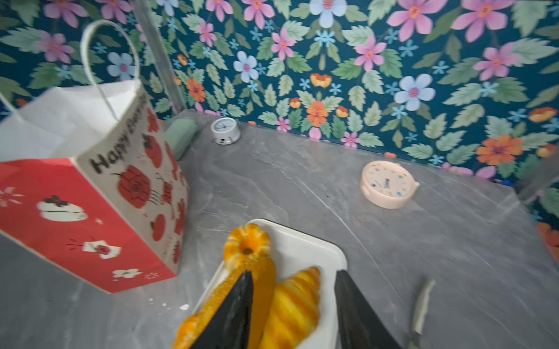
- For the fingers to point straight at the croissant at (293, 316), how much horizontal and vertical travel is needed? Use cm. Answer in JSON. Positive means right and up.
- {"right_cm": 0.4, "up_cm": -21.8}
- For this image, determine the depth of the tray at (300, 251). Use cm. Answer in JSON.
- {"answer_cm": 39.4}
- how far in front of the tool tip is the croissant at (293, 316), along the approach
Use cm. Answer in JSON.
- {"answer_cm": 10.0}
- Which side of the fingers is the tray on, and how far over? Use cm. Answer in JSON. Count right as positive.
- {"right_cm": 2.0}
